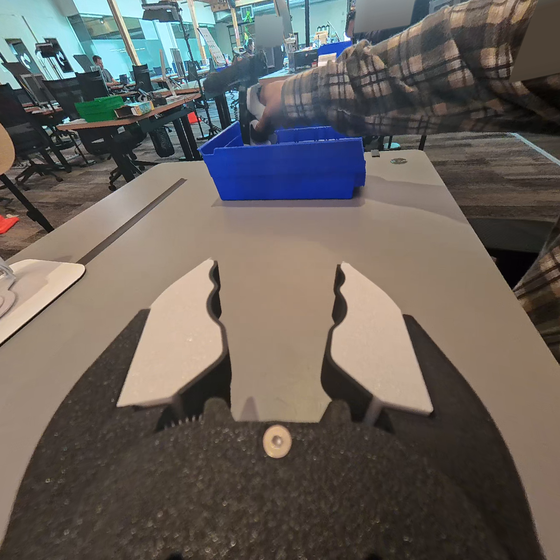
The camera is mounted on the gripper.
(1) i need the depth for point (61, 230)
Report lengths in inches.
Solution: around 18.9 inches
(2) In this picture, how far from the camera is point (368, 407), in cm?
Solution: around 6.4 centimeters
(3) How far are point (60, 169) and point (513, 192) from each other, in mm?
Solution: around 5545 millimeters
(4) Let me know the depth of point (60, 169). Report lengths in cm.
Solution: around 361.4 centimeters
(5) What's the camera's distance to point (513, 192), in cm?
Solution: around 174.9 centimeters
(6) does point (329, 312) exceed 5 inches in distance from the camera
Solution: yes
